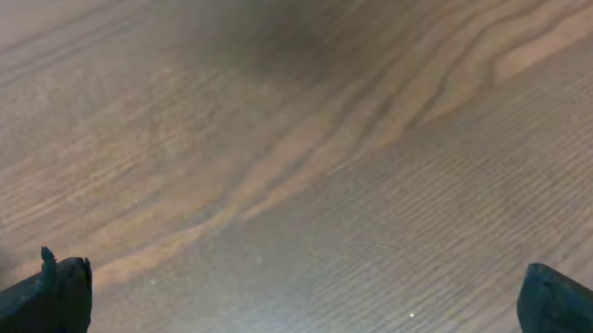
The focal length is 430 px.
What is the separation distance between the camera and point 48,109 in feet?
1.165

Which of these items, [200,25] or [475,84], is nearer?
[475,84]

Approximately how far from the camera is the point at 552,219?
0.307 metres

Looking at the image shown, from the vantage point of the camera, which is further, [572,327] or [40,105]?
[40,105]

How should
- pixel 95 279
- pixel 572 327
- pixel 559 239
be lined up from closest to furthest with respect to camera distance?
pixel 572 327 → pixel 559 239 → pixel 95 279

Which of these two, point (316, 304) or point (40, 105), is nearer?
point (316, 304)

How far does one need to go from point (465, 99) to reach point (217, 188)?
7.92 inches

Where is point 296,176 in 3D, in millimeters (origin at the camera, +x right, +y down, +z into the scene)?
(0, 7, 328)

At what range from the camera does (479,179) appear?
316 millimetres

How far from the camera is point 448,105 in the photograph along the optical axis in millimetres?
326

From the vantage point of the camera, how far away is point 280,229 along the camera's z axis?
1.060 ft

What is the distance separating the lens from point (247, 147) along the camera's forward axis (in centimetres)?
33.5

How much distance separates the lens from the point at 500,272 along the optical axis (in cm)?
30.5

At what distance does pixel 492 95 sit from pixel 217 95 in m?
0.213

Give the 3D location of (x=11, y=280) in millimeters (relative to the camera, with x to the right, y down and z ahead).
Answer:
(-216, 86, 335)

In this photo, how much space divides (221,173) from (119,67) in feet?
0.418

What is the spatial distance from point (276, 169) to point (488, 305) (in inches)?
6.98

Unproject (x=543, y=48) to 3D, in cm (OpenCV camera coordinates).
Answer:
(19.2, -9.2, 32.6)

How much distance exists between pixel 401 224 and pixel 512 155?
97 mm

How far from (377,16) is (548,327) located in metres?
0.300

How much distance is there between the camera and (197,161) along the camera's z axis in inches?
13.25

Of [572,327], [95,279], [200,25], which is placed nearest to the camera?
[572,327]

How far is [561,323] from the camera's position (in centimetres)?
8.0
